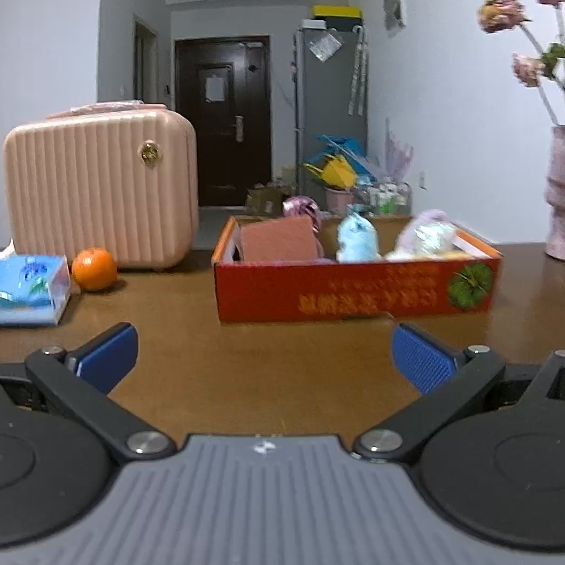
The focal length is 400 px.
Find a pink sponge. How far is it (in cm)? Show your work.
Pixel: (284, 238)
Endpoints: (240, 241), (315, 237)
Span in the image = √((315 − 240)² + (241 − 237)²) = 75 px
True span ≈ 10.2 cm
Distance from the camera = focal length × true span ÷ span in the image = 400 × 10.2 ÷ 75 = 54.4 cm
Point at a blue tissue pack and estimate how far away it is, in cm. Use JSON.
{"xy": [23, 288], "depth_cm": 38.9}
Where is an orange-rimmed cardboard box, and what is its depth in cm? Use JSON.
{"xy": [252, 293], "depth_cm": 41.6}
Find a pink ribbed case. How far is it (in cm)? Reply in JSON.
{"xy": [112, 182], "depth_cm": 54.3}
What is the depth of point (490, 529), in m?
0.035
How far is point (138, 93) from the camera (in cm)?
364.2
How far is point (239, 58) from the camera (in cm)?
457.8
